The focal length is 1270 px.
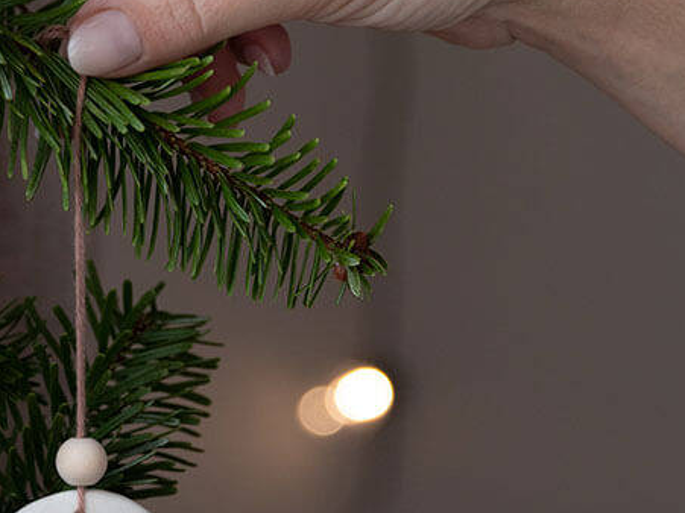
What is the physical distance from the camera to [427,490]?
127cm

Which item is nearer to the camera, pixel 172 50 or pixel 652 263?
pixel 172 50

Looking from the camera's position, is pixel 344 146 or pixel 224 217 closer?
pixel 224 217

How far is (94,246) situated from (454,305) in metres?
0.35

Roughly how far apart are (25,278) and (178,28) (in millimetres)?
634

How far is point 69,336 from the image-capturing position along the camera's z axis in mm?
499

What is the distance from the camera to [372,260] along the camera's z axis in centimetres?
42

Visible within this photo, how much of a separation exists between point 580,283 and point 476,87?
0.21m

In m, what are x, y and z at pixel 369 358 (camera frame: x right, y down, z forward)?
(0.02, 0.10, 1.26)

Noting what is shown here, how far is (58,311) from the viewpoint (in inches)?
19.6

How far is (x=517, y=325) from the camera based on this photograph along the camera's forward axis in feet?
4.12

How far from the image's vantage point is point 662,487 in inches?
49.5

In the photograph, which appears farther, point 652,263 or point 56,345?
point 652,263

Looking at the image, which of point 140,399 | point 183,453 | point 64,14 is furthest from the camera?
point 183,453

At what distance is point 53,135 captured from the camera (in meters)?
0.38

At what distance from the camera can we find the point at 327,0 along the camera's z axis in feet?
1.66

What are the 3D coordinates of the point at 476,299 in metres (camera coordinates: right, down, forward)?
(0.12, 0.04, 1.25)

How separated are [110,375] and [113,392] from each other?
0.01m

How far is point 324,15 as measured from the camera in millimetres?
528

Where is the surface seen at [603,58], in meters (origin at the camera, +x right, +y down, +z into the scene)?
(0.12, -0.09, 0.61)

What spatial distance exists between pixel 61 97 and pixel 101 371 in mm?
148

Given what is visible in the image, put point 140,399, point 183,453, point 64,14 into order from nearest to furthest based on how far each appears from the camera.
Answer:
1. point 64,14
2. point 140,399
3. point 183,453

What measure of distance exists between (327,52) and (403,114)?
0.31ft
